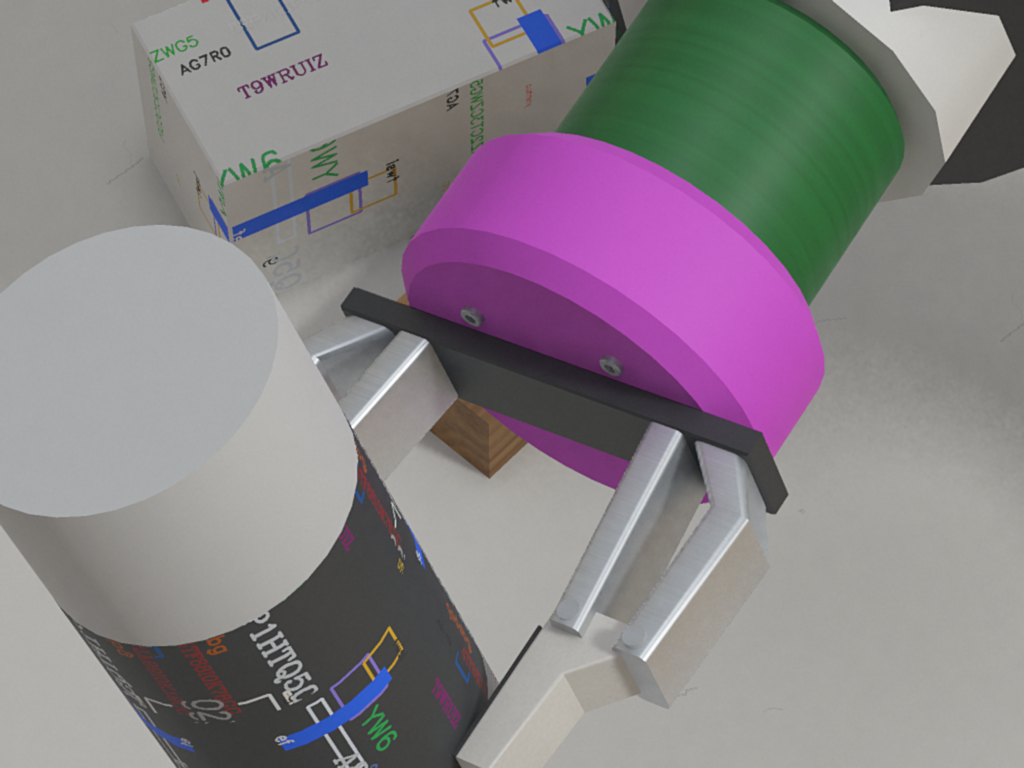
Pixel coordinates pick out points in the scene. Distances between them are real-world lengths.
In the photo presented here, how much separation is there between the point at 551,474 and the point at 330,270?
0.309 feet

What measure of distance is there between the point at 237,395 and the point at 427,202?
48.8cm

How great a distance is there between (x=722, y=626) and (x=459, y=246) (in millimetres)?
90

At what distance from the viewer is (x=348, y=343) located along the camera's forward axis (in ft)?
2.47

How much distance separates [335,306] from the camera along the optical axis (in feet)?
3.59

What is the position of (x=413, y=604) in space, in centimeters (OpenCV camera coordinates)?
(-1.8, 3.9, 66.6)

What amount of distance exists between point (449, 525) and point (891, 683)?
0.13 meters

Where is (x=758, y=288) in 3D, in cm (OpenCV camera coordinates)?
(4.7, -1.8, 71.4)

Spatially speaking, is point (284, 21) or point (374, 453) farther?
point (284, 21)

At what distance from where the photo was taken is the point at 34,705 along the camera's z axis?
1.03 meters

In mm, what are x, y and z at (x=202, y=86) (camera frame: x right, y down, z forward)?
(-87, -84, 1052)

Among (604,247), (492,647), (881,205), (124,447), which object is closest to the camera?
(124,447)

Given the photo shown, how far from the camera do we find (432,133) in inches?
41.93

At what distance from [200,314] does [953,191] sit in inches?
20.77

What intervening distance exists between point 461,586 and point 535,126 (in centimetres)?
14.1

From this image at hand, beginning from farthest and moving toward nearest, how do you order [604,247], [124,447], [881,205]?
[881,205]
[604,247]
[124,447]

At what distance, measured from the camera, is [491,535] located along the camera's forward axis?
1.05 metres

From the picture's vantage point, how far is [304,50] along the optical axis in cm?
105.8

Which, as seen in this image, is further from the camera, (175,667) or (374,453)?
(374,453)

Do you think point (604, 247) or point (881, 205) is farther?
point (881, 205)

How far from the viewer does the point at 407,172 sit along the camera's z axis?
1.07 metres

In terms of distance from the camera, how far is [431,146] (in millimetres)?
1070

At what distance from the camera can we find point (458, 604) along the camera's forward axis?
1043 millimetres
